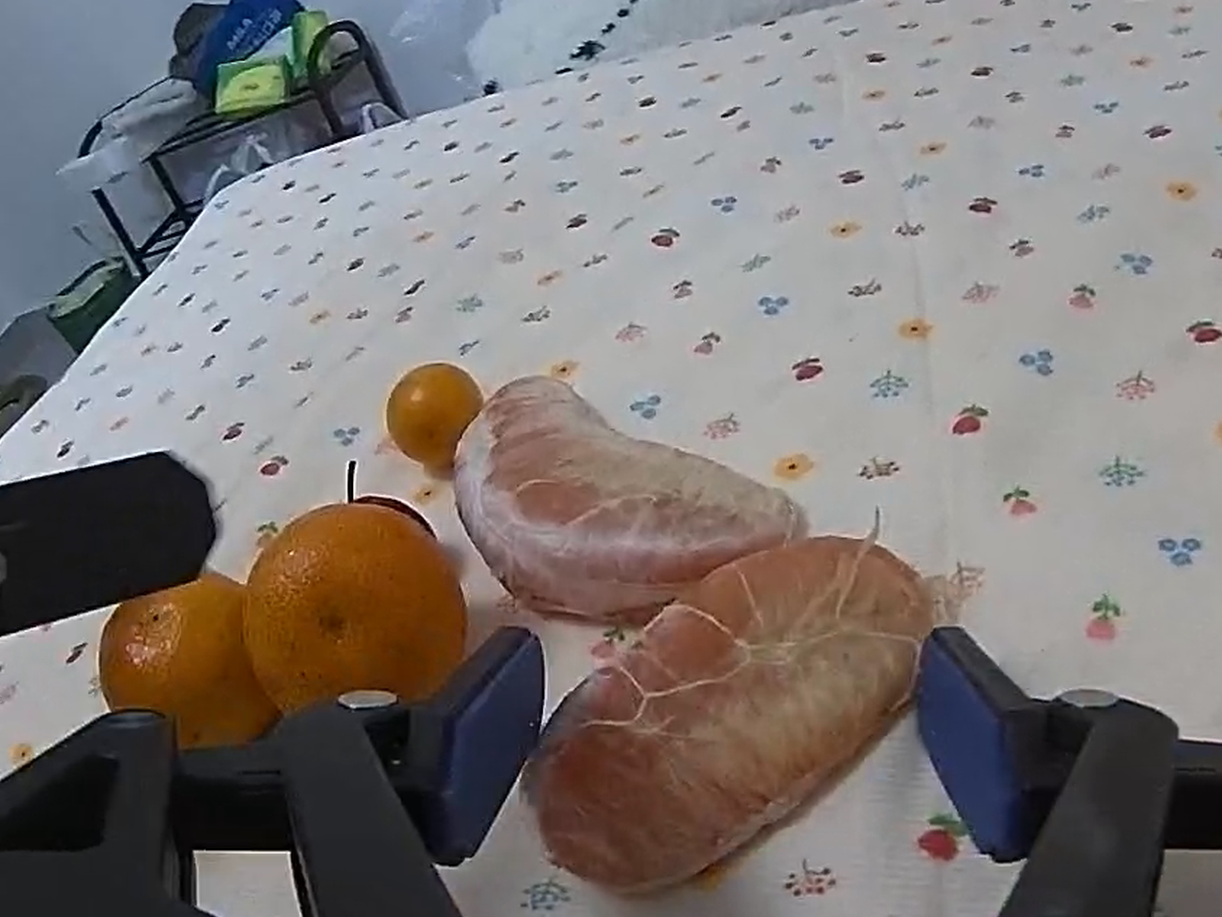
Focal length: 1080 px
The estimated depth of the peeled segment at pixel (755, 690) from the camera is 15.8cm.
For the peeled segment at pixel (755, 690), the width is 3.6cm.
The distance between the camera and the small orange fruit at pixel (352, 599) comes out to 17.2cm.
